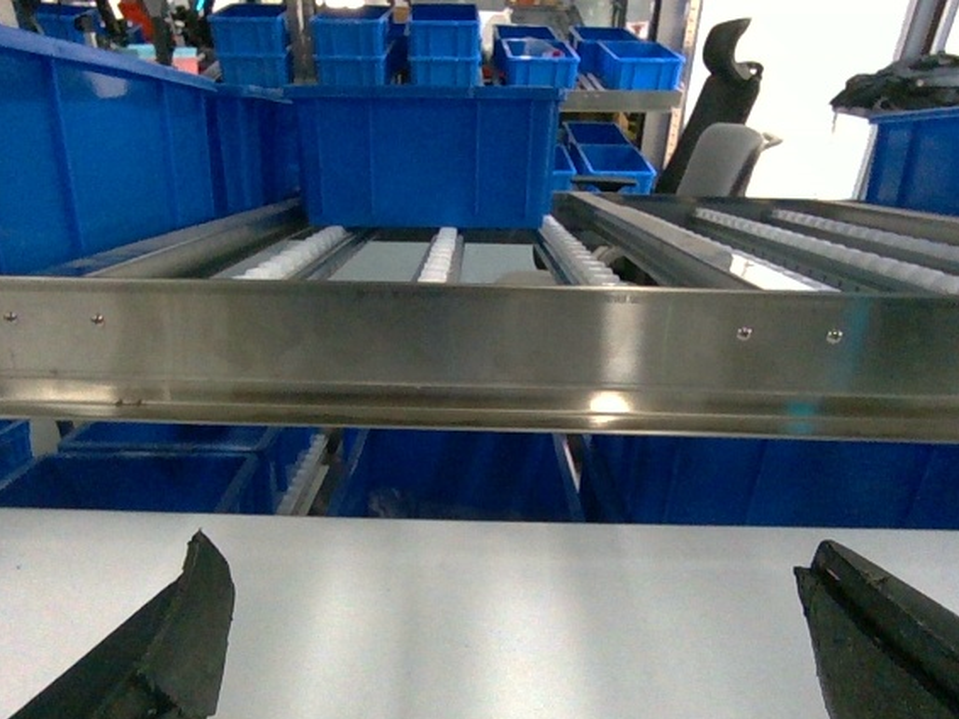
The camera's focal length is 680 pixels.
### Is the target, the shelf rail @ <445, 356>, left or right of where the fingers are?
left

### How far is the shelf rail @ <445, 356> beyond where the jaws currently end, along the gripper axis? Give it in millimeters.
approx. 326 millimeters

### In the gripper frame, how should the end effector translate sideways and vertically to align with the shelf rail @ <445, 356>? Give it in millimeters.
left 16 millimeters / down 121 millimeters

